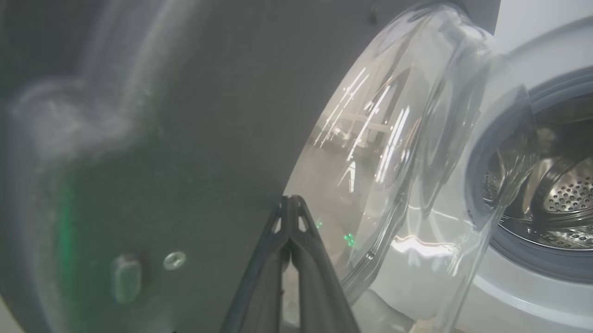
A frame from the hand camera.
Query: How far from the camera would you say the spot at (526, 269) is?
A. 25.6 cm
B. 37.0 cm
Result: B
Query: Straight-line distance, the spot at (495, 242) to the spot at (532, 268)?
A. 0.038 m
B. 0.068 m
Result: B
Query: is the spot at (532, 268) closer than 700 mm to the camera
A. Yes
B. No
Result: A
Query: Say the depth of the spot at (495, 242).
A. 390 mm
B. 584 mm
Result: A
